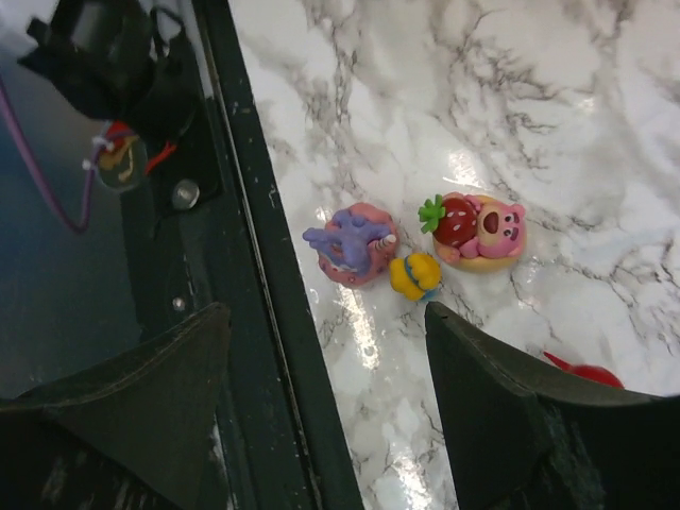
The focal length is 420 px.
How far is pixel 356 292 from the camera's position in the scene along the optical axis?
32.1 cm

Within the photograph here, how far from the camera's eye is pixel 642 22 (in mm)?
300

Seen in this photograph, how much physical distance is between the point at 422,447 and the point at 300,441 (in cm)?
9.2

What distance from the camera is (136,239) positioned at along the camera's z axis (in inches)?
15.69

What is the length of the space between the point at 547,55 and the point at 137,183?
384 mm

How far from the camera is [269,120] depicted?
1.264 feet

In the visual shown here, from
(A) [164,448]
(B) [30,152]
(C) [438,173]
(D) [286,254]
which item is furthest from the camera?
(B) [30,152]

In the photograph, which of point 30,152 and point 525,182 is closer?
point 525,182

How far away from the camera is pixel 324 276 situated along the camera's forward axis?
33.2 cm

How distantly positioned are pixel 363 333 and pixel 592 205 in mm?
182

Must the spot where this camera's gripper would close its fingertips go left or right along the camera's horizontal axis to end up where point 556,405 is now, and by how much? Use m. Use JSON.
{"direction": "right", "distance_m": 0.036}

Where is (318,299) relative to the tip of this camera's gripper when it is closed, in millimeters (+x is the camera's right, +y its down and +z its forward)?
(-13, 13, 180)

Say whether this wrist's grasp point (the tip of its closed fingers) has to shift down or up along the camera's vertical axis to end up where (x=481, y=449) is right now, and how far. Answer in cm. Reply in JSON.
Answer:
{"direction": "down", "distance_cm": 2.1}

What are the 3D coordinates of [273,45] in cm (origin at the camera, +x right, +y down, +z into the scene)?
(-6.8, -20.7, 40.6)

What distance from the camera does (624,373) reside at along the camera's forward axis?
25.5 cm

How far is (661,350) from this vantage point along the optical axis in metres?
0.251

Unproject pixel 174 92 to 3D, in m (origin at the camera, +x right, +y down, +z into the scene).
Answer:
(-0.150, -0.147, 0.370)

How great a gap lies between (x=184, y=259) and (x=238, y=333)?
8.8 centimetres

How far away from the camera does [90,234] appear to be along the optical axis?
1.378 ft

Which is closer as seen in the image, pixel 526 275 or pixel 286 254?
pixel 526 275

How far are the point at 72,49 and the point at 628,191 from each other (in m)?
0.384

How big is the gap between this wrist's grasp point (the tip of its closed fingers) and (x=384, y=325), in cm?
16.6

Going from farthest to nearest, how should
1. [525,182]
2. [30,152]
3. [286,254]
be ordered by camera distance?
[30,152] → [286,254] → [525,182]

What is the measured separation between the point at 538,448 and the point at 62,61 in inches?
13.78

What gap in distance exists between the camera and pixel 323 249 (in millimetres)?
278

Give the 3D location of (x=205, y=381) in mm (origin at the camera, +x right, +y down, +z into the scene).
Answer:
(-40, 36, 120)

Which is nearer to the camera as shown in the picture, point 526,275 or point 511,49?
point 526,275
